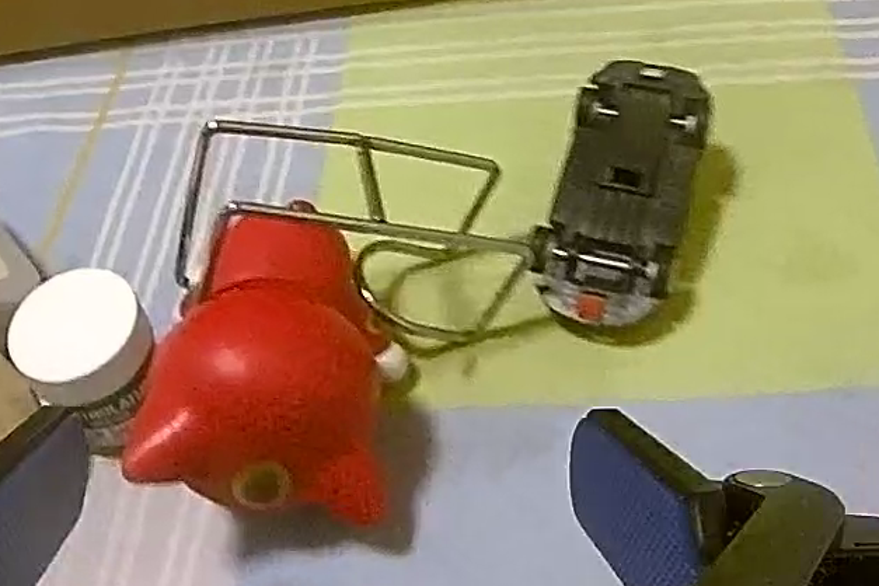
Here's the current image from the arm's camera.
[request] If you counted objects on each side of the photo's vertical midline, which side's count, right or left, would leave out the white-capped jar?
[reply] right
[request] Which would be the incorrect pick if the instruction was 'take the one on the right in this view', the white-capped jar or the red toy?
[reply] the white-capped jar
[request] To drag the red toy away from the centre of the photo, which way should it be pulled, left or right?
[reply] left
